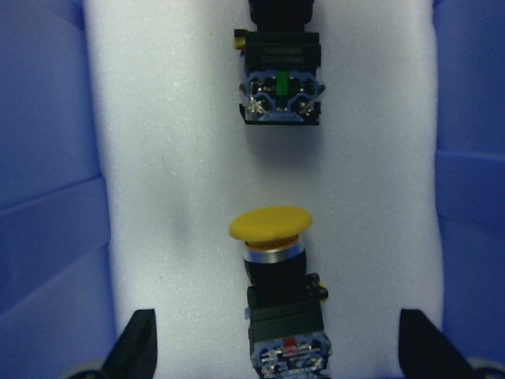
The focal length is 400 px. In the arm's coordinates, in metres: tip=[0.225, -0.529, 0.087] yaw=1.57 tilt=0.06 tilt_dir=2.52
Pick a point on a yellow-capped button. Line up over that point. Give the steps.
Yellow-capped button: at (268, 224)
Going straight down, the gripper lands at: (276, 298)
Error right in the image ≈ -0.003 m
Error up in the image ≈ 0.033 m
Image right, in the arm's axes = (cos(yaw), sin(yaw)) = (cos(1.57), sin(1.57)) = (0.001, 1.000)
Image up, in the arm's axes = (-sin(yaw), cos(yaw)) = (-1.000, 0.001)
Move = error right × image right + error up × image up = -0.003 × (0.001, 1.000) + 0.033 × (-1.000, 0.001) = (-0.033, -0.003) m
New position = tip + move = (0.225, -0.529) + (-0.033, -0.003) = (0.192, -0.532) m
Distance to move = √((-0.033)² + (-0.003)²) = 0.033 m
Lined up before the move (within 0.02 m)? 0.033 ≥ 0.02, so no
